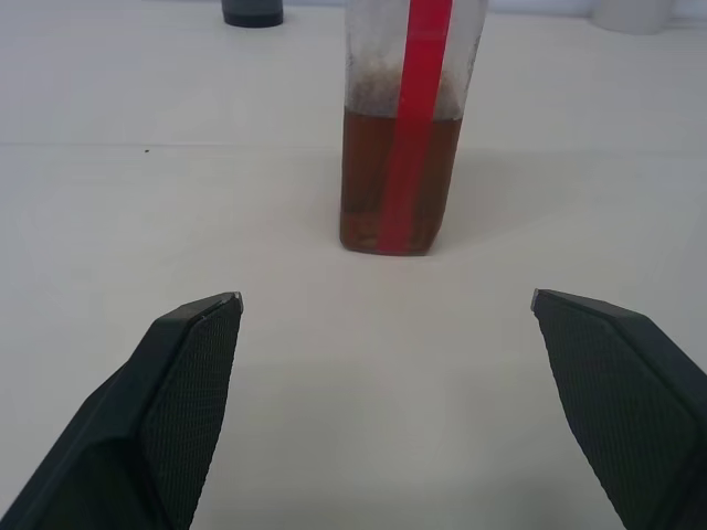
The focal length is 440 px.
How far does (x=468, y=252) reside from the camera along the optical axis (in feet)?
0.630

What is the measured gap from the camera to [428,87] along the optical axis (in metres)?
0.145

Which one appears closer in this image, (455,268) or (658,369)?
(658,369)

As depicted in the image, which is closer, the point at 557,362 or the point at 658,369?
the point at 658,369

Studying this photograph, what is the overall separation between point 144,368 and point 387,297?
114 mm

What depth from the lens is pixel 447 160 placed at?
0.162 m

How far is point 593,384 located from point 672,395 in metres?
0.017

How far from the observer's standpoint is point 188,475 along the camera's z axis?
0.069 metres

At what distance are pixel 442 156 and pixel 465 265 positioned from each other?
0.050 m

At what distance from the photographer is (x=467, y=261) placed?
0.618ft

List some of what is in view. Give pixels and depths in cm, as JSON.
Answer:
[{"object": "drink", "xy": [381, 181], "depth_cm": 16.6}]

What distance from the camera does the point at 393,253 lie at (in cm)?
18.6

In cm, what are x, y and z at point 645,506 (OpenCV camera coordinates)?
(4.4, 3.6, 6.5)

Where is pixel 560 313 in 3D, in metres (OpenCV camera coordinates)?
(0.043, 0.010, 0.091)

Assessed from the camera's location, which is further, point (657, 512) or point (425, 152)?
point (425, 152)

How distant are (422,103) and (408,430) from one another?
0.105m

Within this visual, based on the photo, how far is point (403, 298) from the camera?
170 millimetres

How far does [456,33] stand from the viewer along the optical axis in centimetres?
13.6
